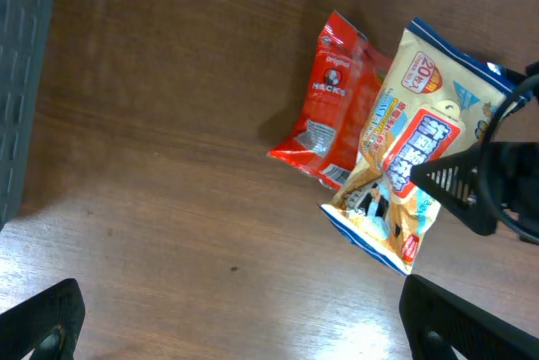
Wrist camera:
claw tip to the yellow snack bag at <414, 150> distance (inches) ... 11.2
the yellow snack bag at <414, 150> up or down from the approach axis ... down
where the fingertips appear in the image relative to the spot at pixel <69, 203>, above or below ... below
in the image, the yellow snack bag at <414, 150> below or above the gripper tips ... above
